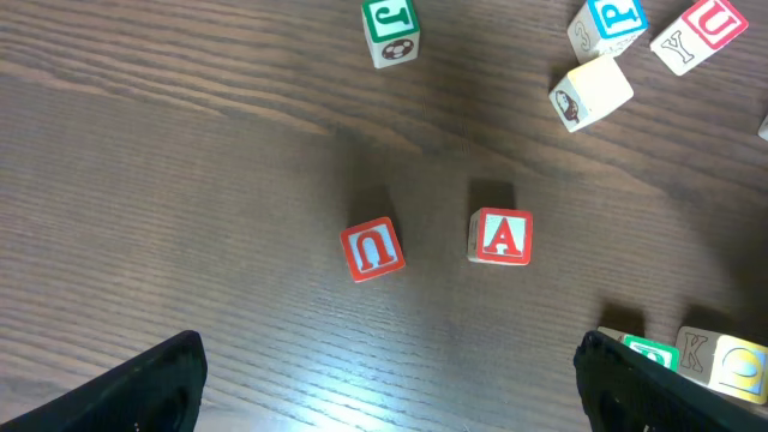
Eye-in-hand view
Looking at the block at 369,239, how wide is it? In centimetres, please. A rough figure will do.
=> 3
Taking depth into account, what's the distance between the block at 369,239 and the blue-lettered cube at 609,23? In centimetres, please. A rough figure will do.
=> 19
